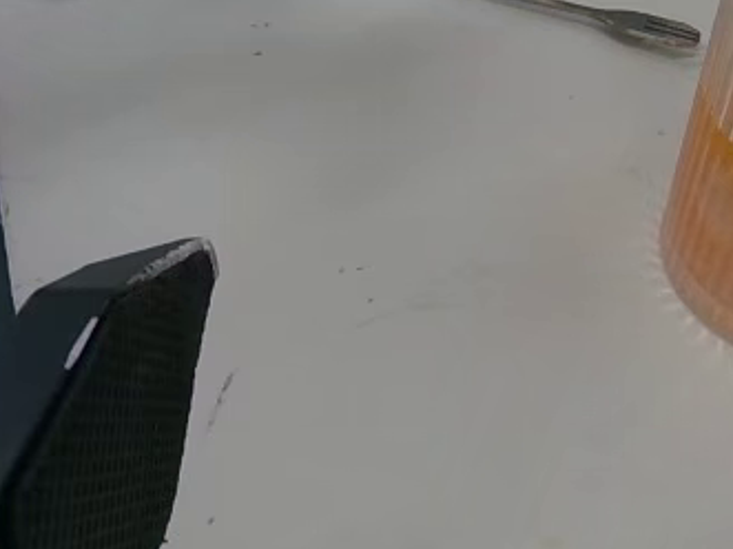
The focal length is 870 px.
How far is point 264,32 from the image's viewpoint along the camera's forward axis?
0.289m

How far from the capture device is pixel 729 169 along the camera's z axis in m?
0.177

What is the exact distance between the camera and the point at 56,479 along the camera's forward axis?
6.6cm

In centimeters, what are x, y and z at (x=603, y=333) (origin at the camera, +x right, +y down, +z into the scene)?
(5.9, 1.5, 21.7)

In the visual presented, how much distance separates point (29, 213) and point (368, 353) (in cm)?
10.8

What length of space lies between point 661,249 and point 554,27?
0.094 metres

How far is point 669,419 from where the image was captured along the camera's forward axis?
202 mm

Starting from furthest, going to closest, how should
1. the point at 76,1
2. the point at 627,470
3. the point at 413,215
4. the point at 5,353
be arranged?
the point at 76,1 > the point at 413,215 > the point at 627,470 > the point at 5,353

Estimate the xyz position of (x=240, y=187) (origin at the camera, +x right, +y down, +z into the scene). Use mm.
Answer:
(-36, -25, 252)

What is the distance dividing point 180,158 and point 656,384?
5.83 inches

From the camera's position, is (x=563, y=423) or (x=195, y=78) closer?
(x=563, y=423)

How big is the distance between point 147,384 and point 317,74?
207mm

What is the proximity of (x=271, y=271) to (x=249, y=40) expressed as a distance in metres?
0.094

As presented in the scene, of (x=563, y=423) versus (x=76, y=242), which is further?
(x=76, y=242)

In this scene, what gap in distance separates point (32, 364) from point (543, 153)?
201 millimetres

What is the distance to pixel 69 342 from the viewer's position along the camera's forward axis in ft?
0.236

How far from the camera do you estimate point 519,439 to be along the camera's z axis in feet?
0.666

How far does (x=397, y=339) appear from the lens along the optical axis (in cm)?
22.0

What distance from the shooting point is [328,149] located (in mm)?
257

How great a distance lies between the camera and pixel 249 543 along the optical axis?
194 millimetres

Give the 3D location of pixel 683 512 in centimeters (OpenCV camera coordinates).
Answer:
(6.9, 5.2, 19.0)

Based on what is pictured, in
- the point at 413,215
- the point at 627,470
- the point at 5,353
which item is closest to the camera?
the point at 5,353

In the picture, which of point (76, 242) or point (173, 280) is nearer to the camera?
point (173, 280)
